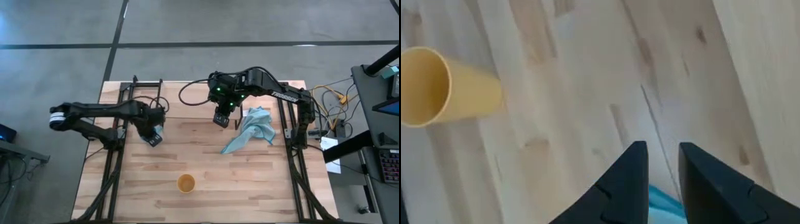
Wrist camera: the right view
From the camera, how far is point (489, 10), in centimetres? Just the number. 46
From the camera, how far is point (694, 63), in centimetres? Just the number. 37
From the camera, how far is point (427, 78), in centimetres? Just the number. 41
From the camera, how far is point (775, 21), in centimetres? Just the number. 22
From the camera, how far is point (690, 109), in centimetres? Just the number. 38
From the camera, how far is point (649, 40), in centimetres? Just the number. 39
